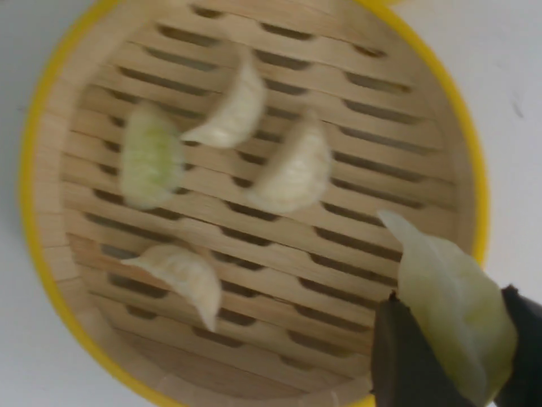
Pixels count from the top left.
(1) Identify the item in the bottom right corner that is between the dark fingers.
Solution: It looks like a pale, yellowish-white dumpling.
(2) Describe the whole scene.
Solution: A round, slatted wooden basket with a yellow rim sits on a pale surface, seen from above. Several pale dumpling-like pieces, one of them greenish, lie spread out inside it. At the lower right, dark gripper fingers hold another pale piece.
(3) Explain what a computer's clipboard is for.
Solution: It temporarily holds copied or cut content so that it can be pasted elsewhere.
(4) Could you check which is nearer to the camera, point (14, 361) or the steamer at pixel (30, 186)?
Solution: the steamer at pixel (30, 186)
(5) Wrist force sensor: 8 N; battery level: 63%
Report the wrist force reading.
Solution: 8 N
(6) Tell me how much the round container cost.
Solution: Can't tell from a photo.
